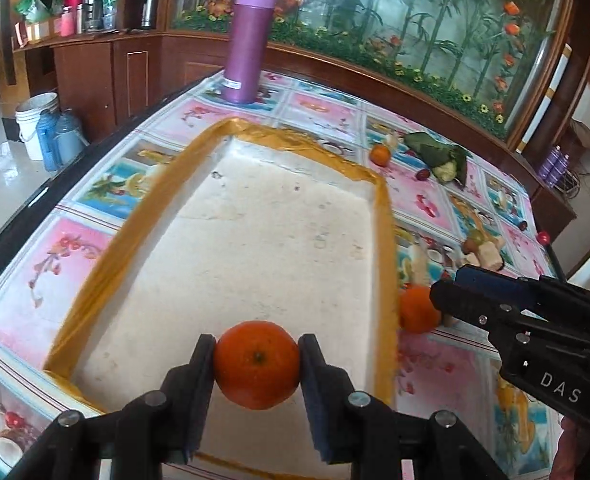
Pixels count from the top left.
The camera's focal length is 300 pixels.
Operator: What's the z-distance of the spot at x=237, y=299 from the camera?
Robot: Roughly 0.204 metres from the viewpoint.
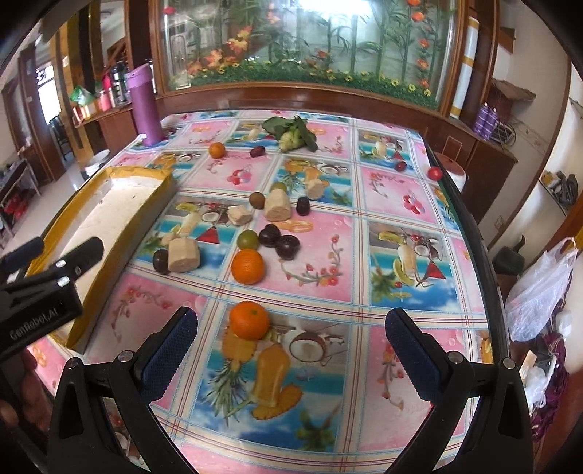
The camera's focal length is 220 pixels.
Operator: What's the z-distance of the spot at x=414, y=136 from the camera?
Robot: Roughly 0.455 metres from the viewpoint.
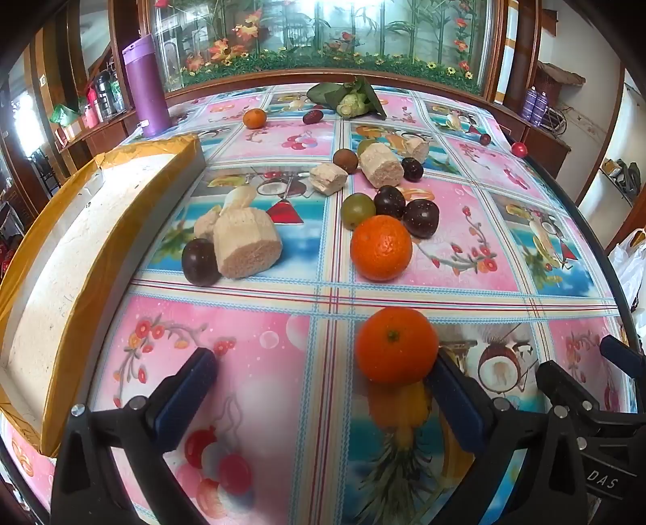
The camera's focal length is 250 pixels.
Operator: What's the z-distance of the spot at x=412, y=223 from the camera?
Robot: Roughly 0.153 metres from the viewpoint.
